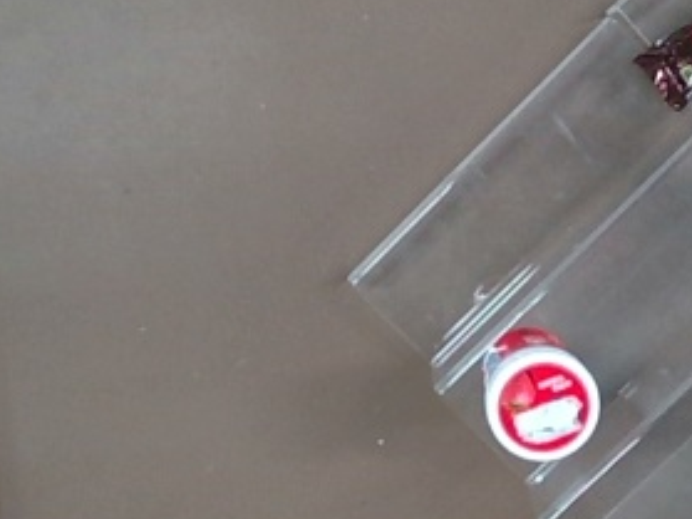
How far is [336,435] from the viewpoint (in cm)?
63.9

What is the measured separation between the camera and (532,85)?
0.601m

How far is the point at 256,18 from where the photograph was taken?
2.017ft

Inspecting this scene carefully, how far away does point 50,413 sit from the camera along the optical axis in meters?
0.658

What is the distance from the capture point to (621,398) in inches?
23.87

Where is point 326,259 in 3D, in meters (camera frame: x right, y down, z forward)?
(-0.012, 0.000, 0.629)

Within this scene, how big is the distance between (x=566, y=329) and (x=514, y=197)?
0.090m

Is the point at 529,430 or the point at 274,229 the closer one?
the point at 529,430

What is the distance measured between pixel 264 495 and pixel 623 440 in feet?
0.773

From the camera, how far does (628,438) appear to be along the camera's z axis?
1.932 ft

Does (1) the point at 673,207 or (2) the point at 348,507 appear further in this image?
(2) the point at 348,507

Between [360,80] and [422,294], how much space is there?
5.44 inches

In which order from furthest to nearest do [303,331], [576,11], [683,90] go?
1. [303,331]
2. [576,11]
3. [683,90]

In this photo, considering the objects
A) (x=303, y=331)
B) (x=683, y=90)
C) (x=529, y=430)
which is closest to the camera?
(x=529, y=430)

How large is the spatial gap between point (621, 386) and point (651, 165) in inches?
5.52

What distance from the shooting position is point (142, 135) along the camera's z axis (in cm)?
63.1

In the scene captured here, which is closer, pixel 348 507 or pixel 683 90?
pixel 683 90

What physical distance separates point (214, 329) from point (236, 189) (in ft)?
0.297

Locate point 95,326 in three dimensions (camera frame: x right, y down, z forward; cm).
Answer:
(-15.9, 4.3, 64.9)

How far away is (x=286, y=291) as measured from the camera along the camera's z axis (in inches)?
24.94

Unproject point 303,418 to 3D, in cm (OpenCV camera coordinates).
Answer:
(-2.7, 10.3, 64.1)

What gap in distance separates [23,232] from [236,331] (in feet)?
0.482

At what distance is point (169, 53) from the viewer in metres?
0.623
